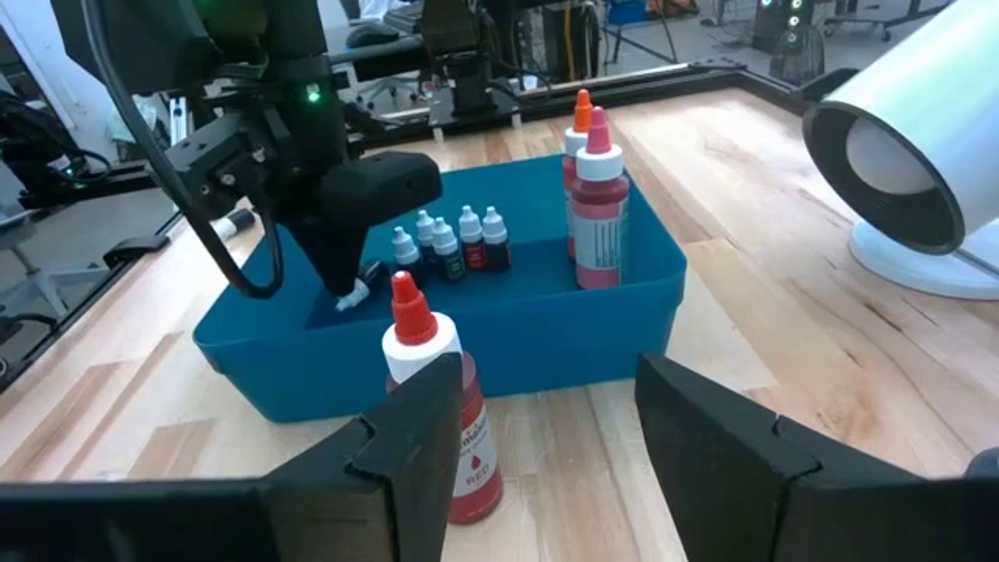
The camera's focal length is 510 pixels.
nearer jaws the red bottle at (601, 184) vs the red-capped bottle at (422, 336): red-capped bottle
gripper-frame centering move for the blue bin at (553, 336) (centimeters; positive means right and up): [1.5, -5.8]
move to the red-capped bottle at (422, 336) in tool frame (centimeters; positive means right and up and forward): [-3.8, -2.3, 6.2]
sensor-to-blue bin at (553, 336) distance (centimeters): 25.3
